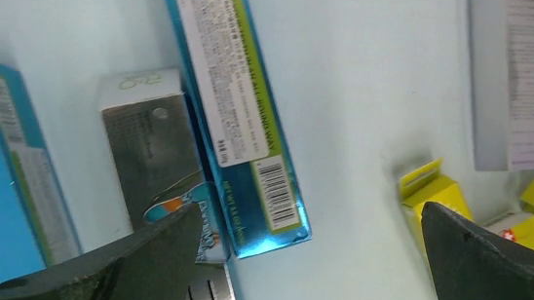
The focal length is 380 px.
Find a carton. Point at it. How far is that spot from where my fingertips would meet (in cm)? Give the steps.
Where the fingertips would meet: at (310, 212), depth ≈ 14.9 cm
Carton: at (241, 132), depth ≈ 22.4 cm
Forward = object depth - fingertip depth = 22.4 - 14.9 = 7.5 cm
Right of the fingertips ≈ -4.2 cm
Down from the fingertips ≈ -3.8 cm
Total distance = √(forward² + right² + down²) = √(7.5² + (-4.2)² + (-3.8)²) = 9.4 cm
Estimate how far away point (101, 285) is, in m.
0.081
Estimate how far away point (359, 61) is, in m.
0.280
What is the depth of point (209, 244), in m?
0.223
